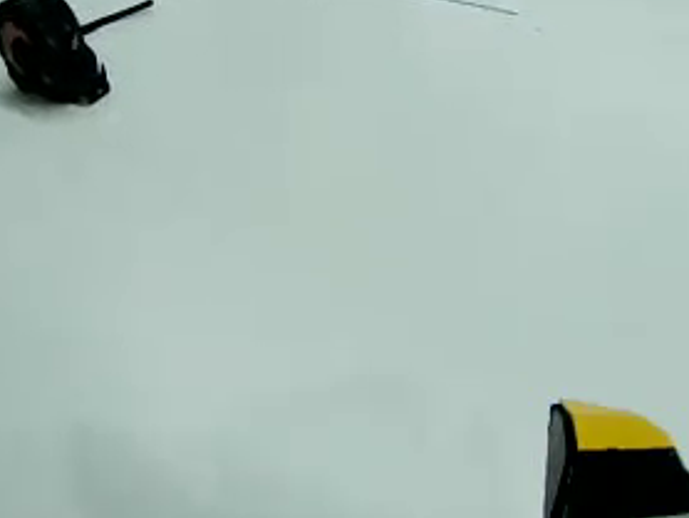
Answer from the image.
| pixel (496, 18) distance from pixel (482, 206) (inches) | 11.6 |
| pixel (496, 18) depth from viewpoint (inches) | 18.9 |
| camera depth of pixel (605, 316) (inches) | 9.4 |
| camera range to pixel (107, 87) (inches) | 14.3 |
| Euclidean distance pixel (442, 239) to pixel (605, 316) (inches) | 3.8 |
| larger camera distance pixel (685, 45) or pixel (328, 382) | pixel (685, 45) |
